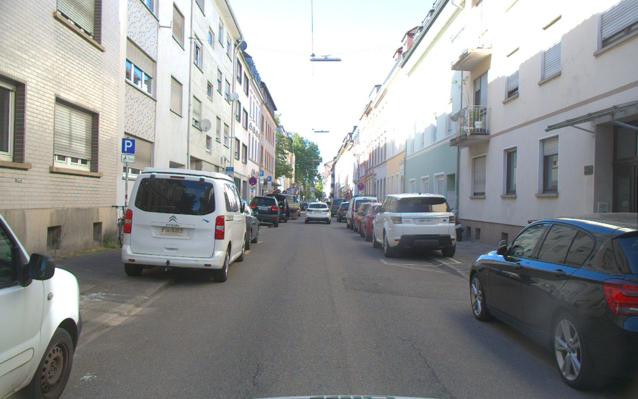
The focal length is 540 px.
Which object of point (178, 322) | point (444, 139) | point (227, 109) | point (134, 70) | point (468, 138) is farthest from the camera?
point (227, 109)

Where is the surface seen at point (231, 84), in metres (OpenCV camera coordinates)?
(-6.39, -7.38, 37.05)

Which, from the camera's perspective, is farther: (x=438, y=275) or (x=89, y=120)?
(x=89, y=120)

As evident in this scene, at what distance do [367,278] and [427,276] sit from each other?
151 cm

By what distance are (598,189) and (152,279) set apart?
9508mm

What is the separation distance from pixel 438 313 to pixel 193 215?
4.53 metres

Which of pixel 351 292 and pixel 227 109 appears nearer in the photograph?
pixel 351 292

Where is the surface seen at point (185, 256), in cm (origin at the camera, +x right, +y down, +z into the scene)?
(-244, 101, 947)

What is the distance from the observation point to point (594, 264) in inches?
181

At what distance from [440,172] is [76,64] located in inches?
714

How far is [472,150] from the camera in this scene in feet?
68.9

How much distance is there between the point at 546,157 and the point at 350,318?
33.1ft

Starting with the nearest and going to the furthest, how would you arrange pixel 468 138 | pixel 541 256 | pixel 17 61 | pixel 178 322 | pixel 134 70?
pixel 541 256 < pixel 178 322 < pixel 17 61 < pixel 134 70 < pixel 468 138

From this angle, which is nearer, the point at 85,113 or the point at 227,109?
the point at 85,113

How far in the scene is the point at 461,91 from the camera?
22.8 metres

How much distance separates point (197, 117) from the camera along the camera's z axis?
1061 inches

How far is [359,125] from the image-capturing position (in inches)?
2775

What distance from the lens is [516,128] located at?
1647 centimetres

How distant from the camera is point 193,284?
32.0 ft

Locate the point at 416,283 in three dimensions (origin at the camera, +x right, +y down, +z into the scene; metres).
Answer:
(1.74, 1.58, 10.15)

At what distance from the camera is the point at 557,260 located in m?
5.25

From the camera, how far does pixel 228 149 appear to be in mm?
36236

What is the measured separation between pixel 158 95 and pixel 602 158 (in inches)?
583
